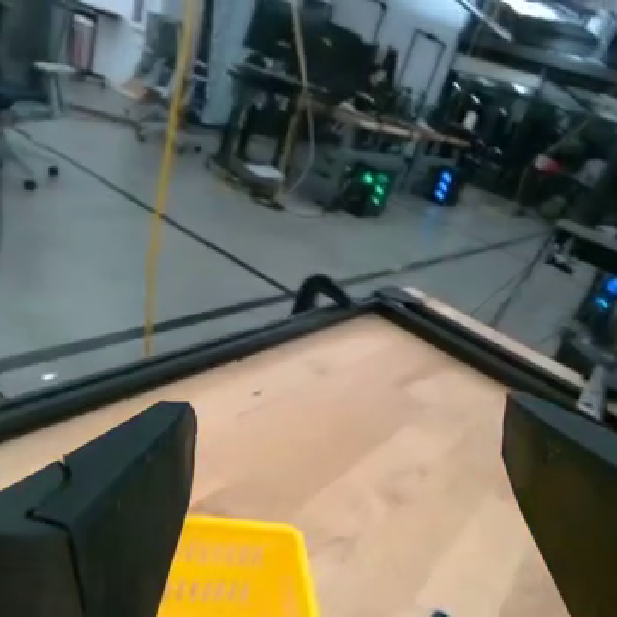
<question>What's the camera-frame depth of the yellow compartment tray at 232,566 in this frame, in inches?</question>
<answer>The camera depth at the yellow compartment tray at 232,566 is 11.4 inches.</answer>
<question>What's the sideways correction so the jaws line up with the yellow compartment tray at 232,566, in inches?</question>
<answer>The sideways correction needed to align the end effector with the yellow compartment tray at 232,566 is 1.7 inches to the left.</answer>
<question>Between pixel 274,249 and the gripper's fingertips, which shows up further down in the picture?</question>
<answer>In the picture, the gripper's fingertips appear further down.</answer>
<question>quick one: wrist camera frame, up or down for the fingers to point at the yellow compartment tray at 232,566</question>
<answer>Aiming the end effector at the yellow compartment tray at 232,566 requires, in the camera image, a move down.</answer>
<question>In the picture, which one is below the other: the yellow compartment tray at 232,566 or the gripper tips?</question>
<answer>In the picture, the yellow compartment tray at 232,566 is below the gripper tips.</answer>
